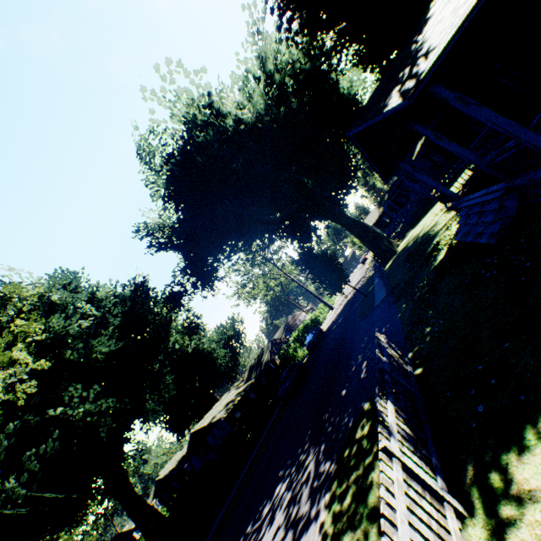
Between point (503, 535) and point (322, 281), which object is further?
point (322, 281)

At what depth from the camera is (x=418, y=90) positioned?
5.93m

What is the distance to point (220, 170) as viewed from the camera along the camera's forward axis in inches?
919

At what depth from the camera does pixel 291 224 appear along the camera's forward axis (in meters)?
37.2

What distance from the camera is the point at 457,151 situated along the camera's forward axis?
8273 mm

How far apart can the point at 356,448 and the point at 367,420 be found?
2.82 feet

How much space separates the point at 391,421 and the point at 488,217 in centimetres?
824

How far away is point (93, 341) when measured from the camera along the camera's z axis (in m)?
23.3

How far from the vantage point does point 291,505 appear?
8.47 meters

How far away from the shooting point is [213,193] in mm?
22734

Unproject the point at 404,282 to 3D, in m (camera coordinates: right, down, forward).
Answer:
(7.89, 0.72, 15.92)

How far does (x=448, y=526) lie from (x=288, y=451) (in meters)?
10.9

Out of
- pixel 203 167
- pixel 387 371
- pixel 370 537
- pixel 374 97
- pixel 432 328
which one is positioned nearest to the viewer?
pixel 370 537

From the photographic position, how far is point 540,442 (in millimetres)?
3443

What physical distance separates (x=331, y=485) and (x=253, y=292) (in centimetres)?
6412

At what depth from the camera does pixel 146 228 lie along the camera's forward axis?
33250mm

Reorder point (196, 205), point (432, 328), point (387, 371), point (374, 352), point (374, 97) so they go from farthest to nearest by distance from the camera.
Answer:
1. point (196, 205)
2. point (374, 352)
3. point (374, 97)
4. point (432, 328)
5. point (387, 371)

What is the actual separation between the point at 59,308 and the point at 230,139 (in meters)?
21.7

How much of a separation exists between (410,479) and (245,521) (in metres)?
11.1

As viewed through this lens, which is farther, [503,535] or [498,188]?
[498,188]

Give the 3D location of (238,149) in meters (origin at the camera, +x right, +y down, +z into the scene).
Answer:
(-3.11, -11.91, 26.56)

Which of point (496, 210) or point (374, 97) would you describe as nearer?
point (496, 210)

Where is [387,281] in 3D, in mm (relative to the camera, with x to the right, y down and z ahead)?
(9177, 895, 21203)
